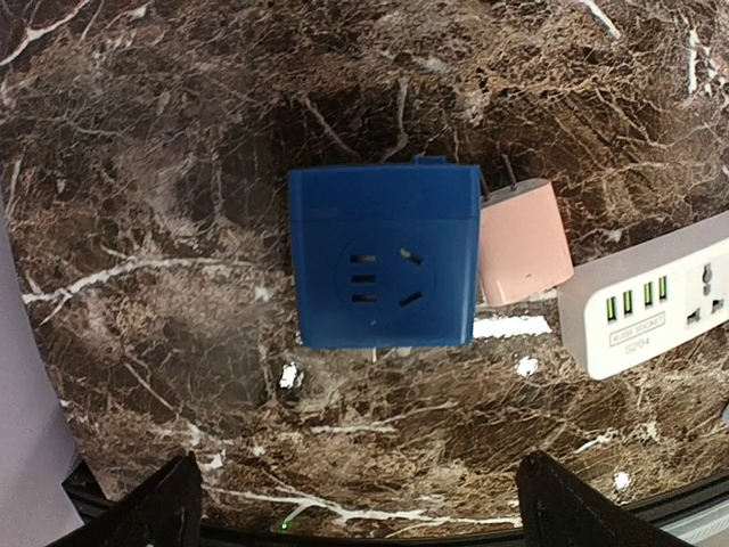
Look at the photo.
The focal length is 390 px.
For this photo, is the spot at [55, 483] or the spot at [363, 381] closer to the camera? the spot at [363, 381]
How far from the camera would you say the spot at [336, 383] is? 201 millimetres
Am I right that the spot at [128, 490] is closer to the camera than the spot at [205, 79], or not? nope
